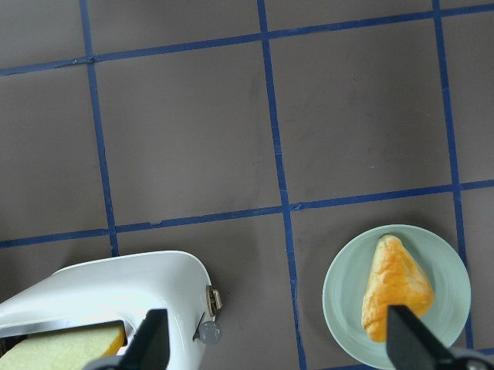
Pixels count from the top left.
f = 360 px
the lever knob near column 209, row 331 horizontal side vs hand	left
forward fingertip travel left to the lever knob near column 209, row 331	19.6 cm
side offset from the jaws to the plate near column 340, row 296	11.4 cm right
approach-axis distance from the gripper tips to the plate near column 340, row 296	32.7 cm
wrist cam up-down from the gripper axis to the lever knob near column 209, row 331	11.0 cm down
